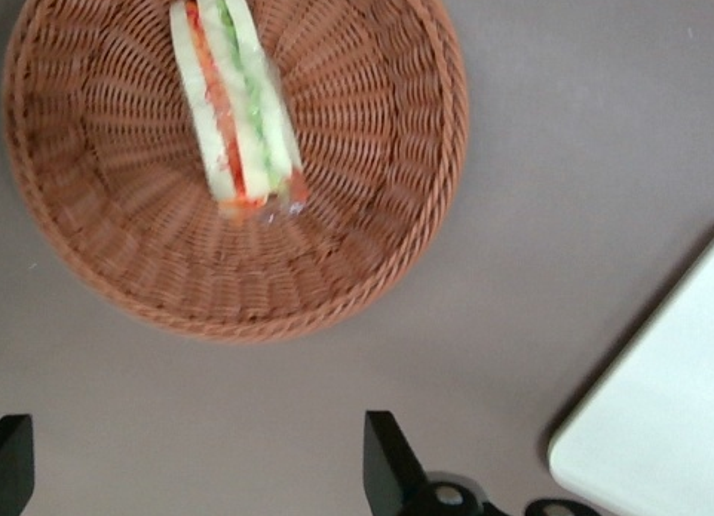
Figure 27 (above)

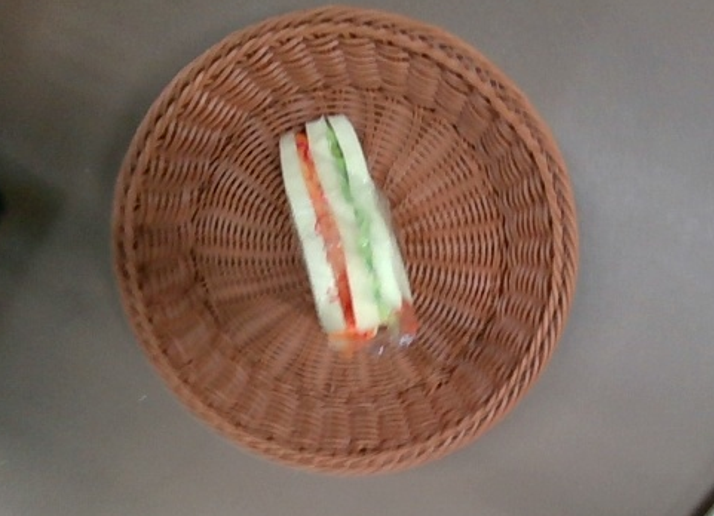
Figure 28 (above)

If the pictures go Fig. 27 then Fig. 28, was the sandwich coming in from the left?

Yes.

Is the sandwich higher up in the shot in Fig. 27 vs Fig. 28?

Yes.

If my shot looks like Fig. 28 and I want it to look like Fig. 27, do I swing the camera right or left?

Right.

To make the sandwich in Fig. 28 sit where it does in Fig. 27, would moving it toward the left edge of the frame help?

Yes.

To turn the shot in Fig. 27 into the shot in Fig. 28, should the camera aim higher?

Yes.

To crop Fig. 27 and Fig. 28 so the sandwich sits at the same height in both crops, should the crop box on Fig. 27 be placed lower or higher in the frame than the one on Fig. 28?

Higher.

